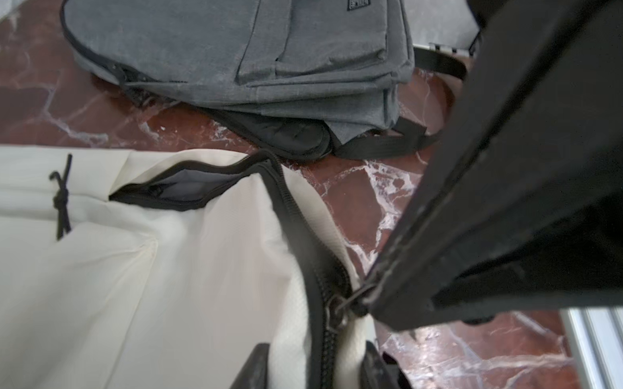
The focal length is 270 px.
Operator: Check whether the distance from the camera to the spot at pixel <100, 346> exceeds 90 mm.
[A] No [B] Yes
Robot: B
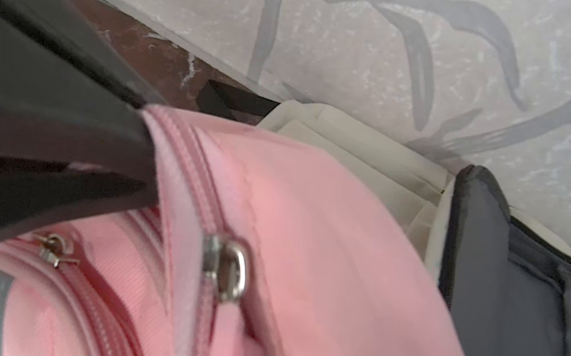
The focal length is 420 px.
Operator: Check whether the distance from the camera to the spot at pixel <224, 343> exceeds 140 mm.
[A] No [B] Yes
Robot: A
